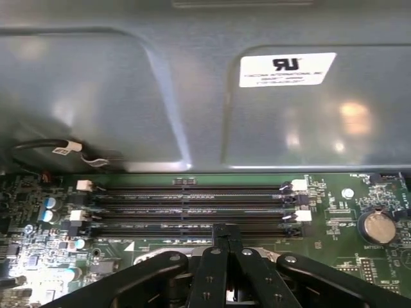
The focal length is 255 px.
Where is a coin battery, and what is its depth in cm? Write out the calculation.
Pixel: (375, 226)
Endpoints: (365, 239), (389, 214)
Size in pixels = √((389 − 365)² + (239 − 214)²) = 35 px
Real size ≈ 2.4 cm
Depth = focal length × real size ÷ size in pixels = 255 × 2.4 ÷ 35 = 17.5 cm
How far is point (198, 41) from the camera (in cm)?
7.4
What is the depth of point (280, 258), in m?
0.108
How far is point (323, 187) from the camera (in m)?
0.183
